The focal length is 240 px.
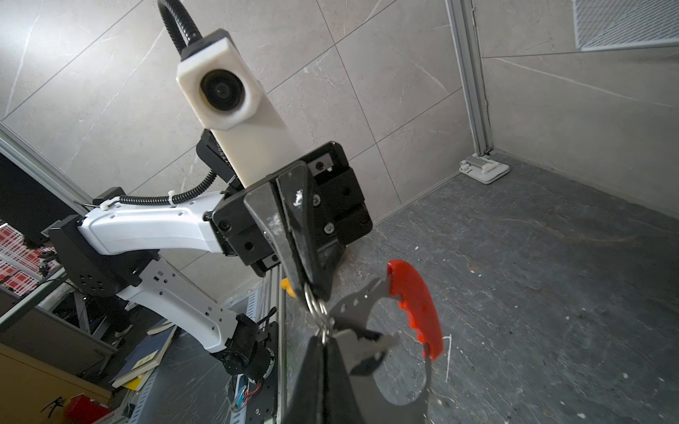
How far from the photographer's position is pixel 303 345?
0.543 meters

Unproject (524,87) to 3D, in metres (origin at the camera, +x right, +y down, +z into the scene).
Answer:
(0.438, -0.256, 0.519)

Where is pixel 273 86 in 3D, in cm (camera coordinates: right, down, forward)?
(-12.5, -29.0, 58.4)

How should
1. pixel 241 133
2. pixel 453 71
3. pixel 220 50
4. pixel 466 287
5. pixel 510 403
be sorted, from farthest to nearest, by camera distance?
pixel 453 71 → pixel 466 287 → pixel 510 403 → pixel 241 133 → pixel 220 50

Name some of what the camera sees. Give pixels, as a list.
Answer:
- curved red bar (415,305)

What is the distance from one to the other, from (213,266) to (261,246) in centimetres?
71.0

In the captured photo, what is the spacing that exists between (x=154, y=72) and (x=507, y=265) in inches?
32.27

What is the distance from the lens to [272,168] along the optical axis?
0.168 metres

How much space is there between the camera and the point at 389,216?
0.703 metres

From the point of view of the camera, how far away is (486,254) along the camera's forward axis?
46.9 centimetres

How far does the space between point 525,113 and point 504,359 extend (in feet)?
1.654

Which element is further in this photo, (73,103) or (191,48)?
(73,103)

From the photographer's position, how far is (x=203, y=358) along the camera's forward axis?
26.66 inches

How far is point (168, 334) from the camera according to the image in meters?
0.806

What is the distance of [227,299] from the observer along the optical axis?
0.836m

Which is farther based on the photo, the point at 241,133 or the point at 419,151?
the point at 419,151

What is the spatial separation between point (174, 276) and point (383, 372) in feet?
1.303

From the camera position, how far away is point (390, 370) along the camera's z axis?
0.412 meters
